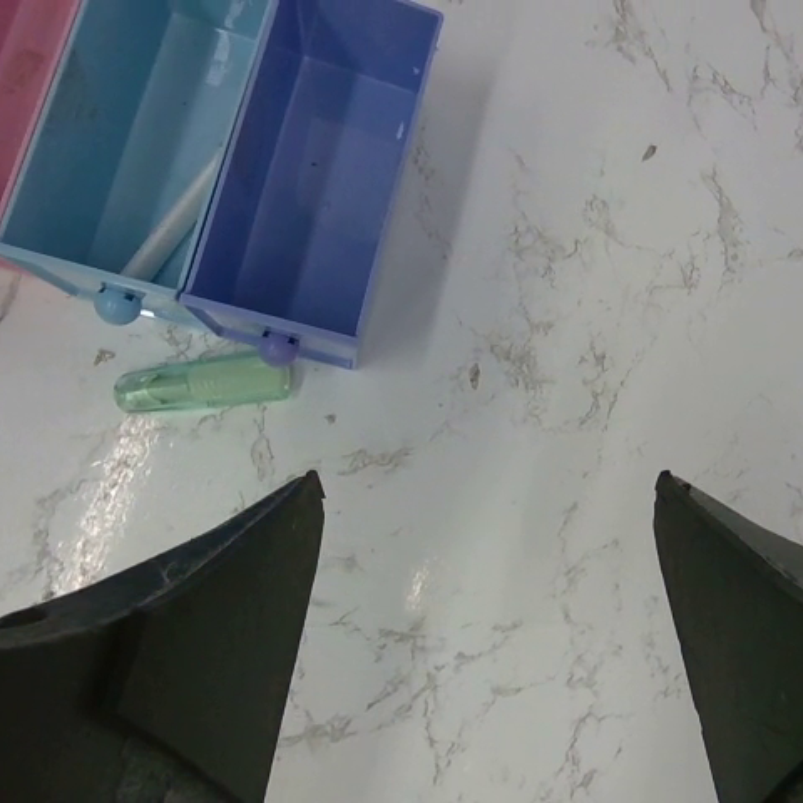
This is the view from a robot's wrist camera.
### How much do the fingers need to go left or right to get in line with the light blue bin at x=148, y=96? A rough figure will do.
left by 18 cm

### The pink bin at x=14, y=37 sideways from the fingers: how far? A rough figure will do.
left by 25 cm

### Relative to my fingertips, how far to the side is the dark blue bin at x=285, y=266? A rough figure will do.
left by 11 cm

### 12 cm forward along the gripper axis — would that still leave it short of the dark blue bin at x=285, y=266?
yes

